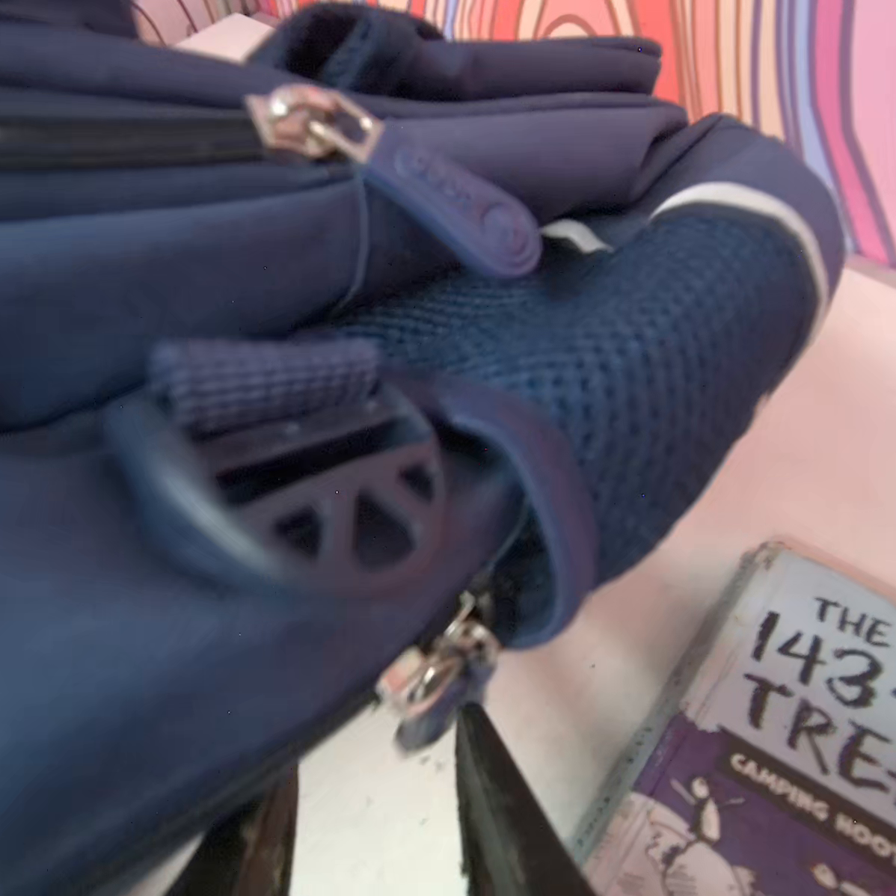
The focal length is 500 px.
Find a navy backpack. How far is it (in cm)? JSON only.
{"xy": [164, 370], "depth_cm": 5.8}
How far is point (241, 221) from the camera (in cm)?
6.8
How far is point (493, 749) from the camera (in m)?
0.079
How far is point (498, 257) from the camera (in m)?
0.085
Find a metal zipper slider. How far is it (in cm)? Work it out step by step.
Location: (310, 121)
Opposite edges: (266, 96), (539, 258)
Size in pixels = sqrt((539 - 266)^2 + (258 - 96)^2) = 317 px
Real size ≈ 4.9 cm
Depth = focal length * real size / size in pixels = 500 * 4.9 / 317 = 7.7 cm
